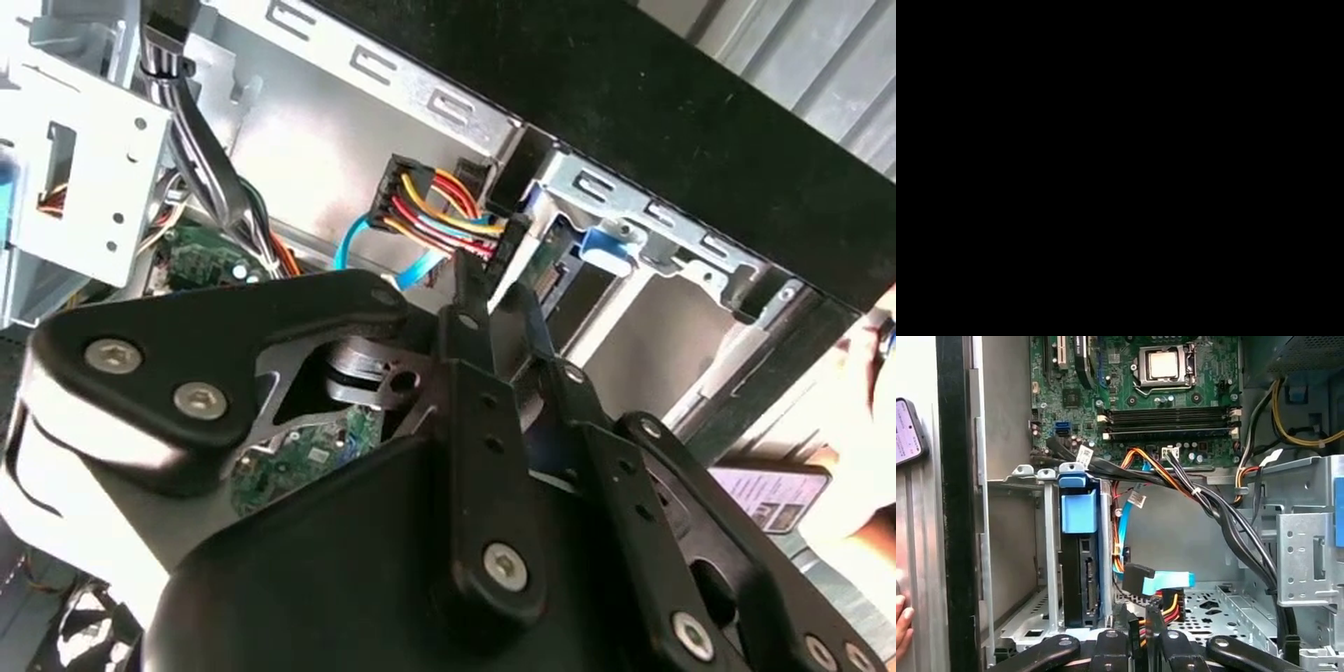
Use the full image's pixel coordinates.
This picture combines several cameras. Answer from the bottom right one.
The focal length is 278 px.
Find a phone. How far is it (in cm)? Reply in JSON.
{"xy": [906, 429], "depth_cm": 34.2}
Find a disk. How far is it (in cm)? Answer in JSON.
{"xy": [1079, 583], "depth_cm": 19.4}
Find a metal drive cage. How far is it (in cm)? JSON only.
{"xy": [1052, 545], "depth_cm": 19.3}
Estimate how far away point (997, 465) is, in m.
0.25
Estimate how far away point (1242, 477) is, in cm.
30.3
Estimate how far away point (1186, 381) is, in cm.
31.9
